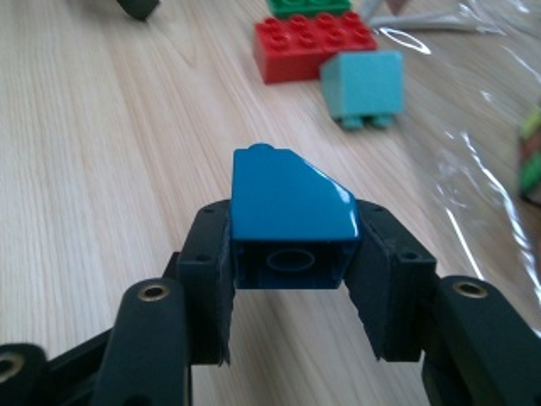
Tell me if point 31,259 is beyond 30 cm from the camera. (yes/no) no
Tell me if point 198,312 is beyond 4 cm from the camera. (yes/no) yes
Tell me if point 53,305 is beyond 6 cm from the camera. (yes/no) yes
Tell me if point 514,136 is beyond 30 cm from the camera. (yes/no) no
Tell me if point 70,178 is beyond 38 cm from the camera. (yes/no) no
Tell me if point 366,195 is beyond 7 cm from the camera. (yes/no) yes
